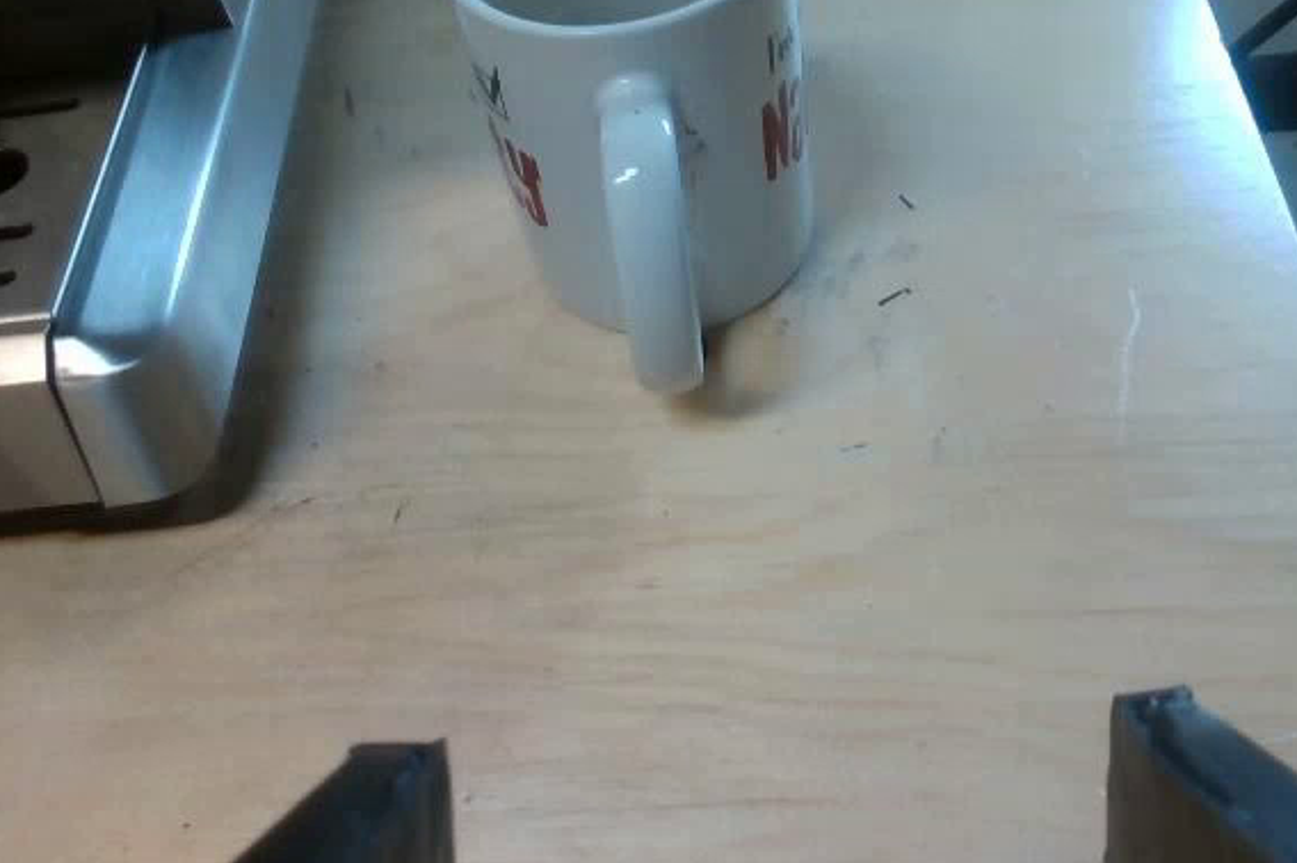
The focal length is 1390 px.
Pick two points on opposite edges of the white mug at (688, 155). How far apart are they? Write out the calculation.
True size ≈ 7.4 cm
Opposite edges: (505, 166), (804, 149)
Size in the image = √((804 - 505)² + (166 - 149)²) = 299 px
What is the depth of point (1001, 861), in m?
0.277
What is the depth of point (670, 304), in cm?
30.7
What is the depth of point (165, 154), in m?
0.350
